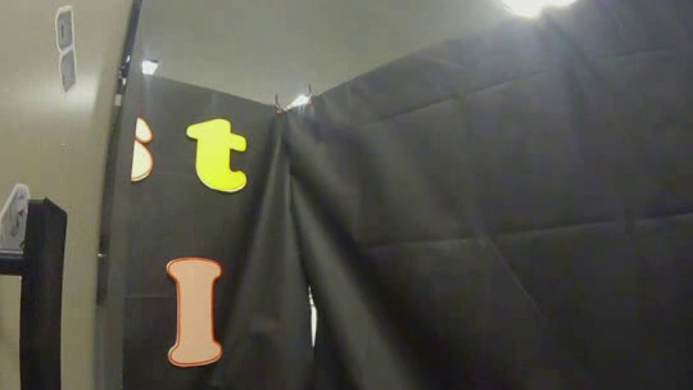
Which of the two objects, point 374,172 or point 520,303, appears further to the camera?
point 374,172

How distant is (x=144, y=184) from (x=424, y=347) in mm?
806

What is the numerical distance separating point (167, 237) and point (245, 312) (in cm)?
30.8

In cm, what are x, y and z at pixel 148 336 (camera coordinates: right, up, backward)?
(-45.8, -37.7, -82.5)

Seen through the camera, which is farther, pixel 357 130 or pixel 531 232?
pixel 357 130

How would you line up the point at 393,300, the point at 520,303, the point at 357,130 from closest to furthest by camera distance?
the point at 520,303 < the point at 393,300 < the point at 357,130

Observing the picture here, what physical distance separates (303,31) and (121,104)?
1190 mm

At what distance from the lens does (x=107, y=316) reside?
0.263 meters

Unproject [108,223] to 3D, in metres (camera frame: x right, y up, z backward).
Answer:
(-0.188, -0.021, -0.286)

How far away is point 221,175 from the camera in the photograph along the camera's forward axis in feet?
3.651

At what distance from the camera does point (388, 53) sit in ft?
4.279

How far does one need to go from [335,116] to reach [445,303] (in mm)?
654

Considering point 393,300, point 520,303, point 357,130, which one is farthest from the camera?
point 357,130

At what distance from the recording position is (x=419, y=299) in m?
0.867

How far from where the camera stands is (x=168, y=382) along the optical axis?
2.694 feet

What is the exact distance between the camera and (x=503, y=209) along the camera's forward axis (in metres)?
0.801

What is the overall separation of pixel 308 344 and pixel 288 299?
0.152 m

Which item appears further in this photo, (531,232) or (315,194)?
(315,194)

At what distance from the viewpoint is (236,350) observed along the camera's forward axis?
0.967 meters

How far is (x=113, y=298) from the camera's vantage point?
27.2 centimetres

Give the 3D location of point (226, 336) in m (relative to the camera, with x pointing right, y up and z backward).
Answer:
(-0.300, -0.415, -0.964)

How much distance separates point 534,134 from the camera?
0.789 metres

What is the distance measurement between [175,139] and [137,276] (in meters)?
0.451
